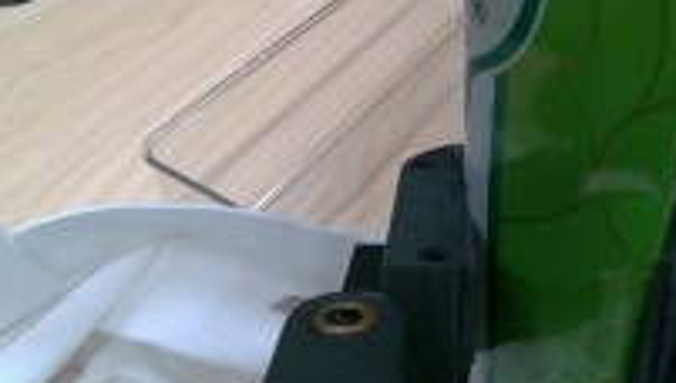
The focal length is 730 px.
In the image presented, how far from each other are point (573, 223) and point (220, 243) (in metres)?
0.162

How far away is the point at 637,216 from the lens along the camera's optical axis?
0.074 metres

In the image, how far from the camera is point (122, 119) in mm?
397

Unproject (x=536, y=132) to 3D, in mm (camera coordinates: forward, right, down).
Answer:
(73, 20, -6)

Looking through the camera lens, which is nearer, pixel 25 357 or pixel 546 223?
pixel 546 223

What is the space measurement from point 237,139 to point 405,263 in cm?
31.1

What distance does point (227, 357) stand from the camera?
8.92 inches

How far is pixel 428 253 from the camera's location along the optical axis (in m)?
0.085

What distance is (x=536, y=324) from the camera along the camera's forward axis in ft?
0.274

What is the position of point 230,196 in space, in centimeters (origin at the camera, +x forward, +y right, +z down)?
(36.0, -4.8, 0.3)

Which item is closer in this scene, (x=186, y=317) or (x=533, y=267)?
(x=533, y=267)

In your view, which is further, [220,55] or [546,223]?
[220,55]

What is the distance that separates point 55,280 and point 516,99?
183mm

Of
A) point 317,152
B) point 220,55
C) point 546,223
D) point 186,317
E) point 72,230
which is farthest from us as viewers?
point 220,55

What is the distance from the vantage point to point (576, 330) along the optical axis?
82mm

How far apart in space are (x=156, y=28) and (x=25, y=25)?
0.069 meters

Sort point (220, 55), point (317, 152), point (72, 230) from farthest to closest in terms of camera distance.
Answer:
point (220, 55)
point (317, 152)
point (72, 230)

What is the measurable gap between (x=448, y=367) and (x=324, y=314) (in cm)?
1.7

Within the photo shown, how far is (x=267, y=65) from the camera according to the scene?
42.6 cm

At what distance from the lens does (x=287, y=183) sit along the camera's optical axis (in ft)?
1.198

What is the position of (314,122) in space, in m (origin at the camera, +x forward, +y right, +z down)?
(0.395, -0.010, -0.036)

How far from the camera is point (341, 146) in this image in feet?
1.251

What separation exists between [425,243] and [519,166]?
16 millimetres
